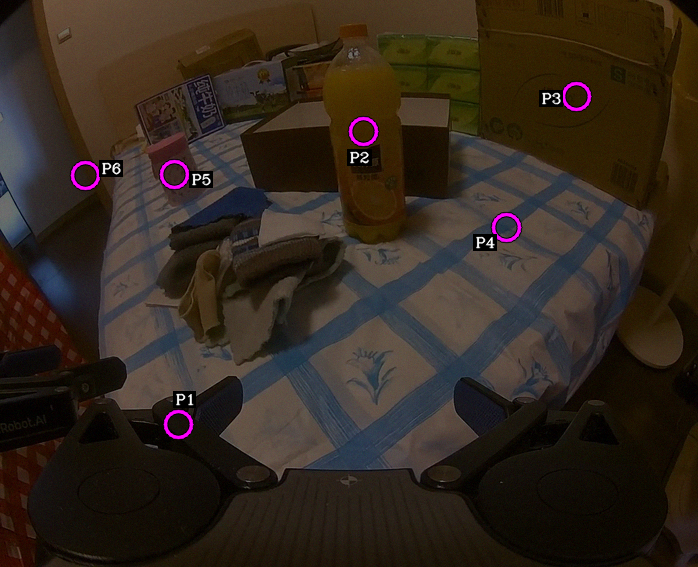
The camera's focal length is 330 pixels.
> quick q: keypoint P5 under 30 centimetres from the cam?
no
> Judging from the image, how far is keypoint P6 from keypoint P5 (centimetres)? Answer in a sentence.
A string stretched from keypoint P6 to keypoint P5 would measure 257.1 centimetres.
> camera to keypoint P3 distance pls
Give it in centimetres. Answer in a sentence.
From the viewpoint of this photo, keypoint P3 is 39.1 centimetres away.
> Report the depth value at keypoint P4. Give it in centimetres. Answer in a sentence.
From where the picture was taken, keypoint P4 is about 40.9 centimetres away.
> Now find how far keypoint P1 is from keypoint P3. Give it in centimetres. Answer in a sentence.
The distance separating keypoint P3 and keypoint P1 is roughly 68.4 centimetres.
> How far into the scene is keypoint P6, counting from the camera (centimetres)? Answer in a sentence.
The z-distance from the camera to keypoint P6 is 199.5 centimetres.
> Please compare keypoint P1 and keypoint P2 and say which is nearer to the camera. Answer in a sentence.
Comparing keypoint P1 and keypoint P2, the smaller distance from the camera belongs to keypoint P1.
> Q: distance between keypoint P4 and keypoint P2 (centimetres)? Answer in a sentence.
The Euclidean distance from keypoint P4 to keypoint P2 measures 23.7 centimetres.
